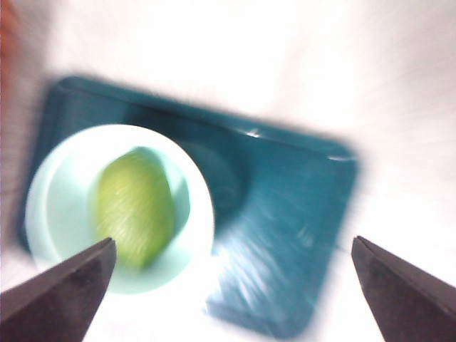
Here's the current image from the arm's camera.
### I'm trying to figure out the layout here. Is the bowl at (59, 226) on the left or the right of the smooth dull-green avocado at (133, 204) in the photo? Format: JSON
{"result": "left"}

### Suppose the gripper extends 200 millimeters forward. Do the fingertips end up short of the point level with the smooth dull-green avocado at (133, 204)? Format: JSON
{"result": false}

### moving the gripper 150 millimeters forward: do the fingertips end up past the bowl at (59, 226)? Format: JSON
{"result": true}

